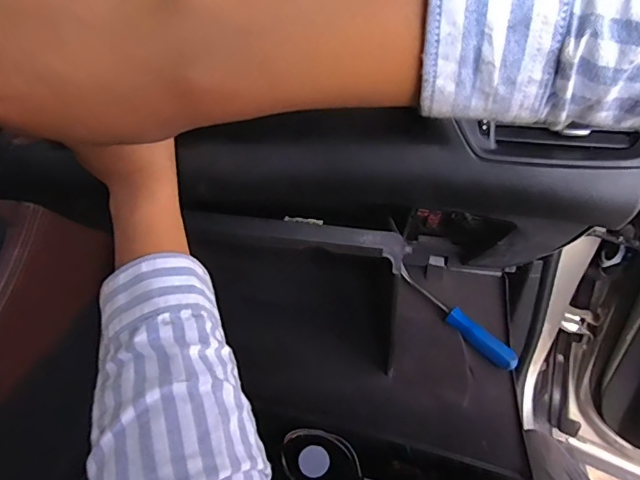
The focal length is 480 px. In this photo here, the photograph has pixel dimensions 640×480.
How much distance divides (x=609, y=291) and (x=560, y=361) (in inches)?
7.21

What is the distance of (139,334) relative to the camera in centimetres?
28.7

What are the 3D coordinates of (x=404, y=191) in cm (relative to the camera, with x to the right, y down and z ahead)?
(7.6, -4.4, 42.0)

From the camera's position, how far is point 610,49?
0.142 m

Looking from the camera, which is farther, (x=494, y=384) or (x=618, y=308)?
(x=618, y=308)

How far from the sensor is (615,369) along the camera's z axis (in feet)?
2.362

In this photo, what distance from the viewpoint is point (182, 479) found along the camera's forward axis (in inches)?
9.60

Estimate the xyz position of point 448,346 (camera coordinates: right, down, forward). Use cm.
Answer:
(16.6, 13.6, 60.6)

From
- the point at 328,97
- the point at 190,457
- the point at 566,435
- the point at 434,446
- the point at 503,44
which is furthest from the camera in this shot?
the point at 566,435

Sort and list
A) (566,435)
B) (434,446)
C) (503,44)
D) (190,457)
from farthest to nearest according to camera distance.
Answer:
1. (566,435)
2. (434,446)
3. (190,457)
4. (503,44)

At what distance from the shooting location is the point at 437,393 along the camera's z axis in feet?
1.884

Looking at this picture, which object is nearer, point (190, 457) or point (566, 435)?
point (190, 457)

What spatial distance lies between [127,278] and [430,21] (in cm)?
24.3

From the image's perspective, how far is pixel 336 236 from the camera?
1.735 ft

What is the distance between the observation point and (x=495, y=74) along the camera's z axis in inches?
6.11

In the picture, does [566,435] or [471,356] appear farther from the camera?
[566,435]

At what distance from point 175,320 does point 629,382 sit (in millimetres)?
707

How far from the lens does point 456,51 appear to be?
0.152 metres

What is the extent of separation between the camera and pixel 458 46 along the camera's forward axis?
151 millimetres

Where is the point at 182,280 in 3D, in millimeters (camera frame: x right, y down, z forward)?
(-88, 26, 314)

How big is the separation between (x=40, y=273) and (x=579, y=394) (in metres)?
0.891

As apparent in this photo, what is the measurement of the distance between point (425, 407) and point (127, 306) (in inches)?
15.61

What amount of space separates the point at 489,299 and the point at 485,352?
83 millimetres
